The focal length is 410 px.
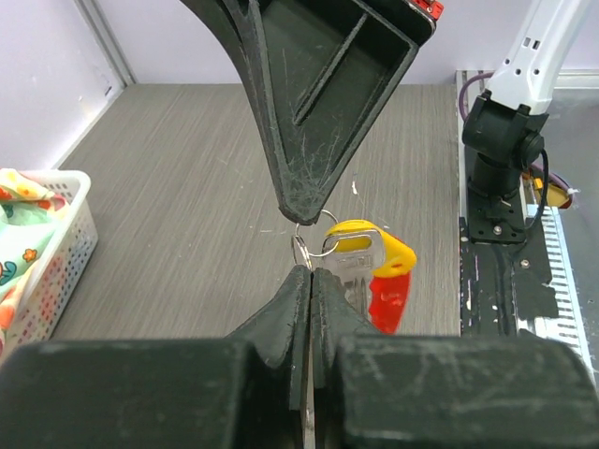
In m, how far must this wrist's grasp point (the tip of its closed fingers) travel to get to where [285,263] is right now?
0.398

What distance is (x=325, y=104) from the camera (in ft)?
0.495

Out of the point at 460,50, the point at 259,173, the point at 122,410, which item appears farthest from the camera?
the point at 460,50

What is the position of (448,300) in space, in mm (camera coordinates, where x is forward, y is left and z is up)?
(473, -178, -91)

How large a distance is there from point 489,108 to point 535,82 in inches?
2.17

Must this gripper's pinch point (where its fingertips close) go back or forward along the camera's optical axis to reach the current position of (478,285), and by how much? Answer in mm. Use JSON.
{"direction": "forward", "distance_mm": 329}

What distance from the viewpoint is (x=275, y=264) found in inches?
21.56

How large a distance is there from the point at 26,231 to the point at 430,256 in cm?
49.7

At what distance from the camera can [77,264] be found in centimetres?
56.5

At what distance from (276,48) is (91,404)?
0.141 meters

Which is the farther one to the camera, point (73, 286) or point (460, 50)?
point (460, 50)

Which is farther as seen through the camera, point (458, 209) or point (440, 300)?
point (458, 209)

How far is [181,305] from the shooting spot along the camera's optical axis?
0.529 metres

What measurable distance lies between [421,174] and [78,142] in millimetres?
654

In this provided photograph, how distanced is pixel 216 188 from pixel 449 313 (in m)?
0.402

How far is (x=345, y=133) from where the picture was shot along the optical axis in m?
0.151

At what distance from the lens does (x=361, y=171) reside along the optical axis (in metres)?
0.634

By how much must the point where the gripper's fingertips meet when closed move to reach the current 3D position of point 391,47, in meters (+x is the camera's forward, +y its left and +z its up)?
(0.003, -0.031, 0.086)

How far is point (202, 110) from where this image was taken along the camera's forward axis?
814mm

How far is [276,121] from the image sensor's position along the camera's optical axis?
144mm

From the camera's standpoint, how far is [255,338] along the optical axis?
3.23 inches

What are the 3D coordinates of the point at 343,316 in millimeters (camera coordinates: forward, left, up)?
(94, -11, -22)

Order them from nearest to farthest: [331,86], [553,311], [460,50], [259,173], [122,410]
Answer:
[122,410], [331,86], [553,311], [259,173], [460,50]

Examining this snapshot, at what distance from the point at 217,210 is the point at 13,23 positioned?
1.569ft

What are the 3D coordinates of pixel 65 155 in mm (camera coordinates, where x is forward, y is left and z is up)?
(785, 444, 131)

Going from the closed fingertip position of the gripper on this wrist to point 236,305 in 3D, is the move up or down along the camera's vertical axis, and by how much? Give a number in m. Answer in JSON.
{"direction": "down", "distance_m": 0.084}

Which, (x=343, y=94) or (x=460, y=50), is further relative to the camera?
(x=460, y=50)
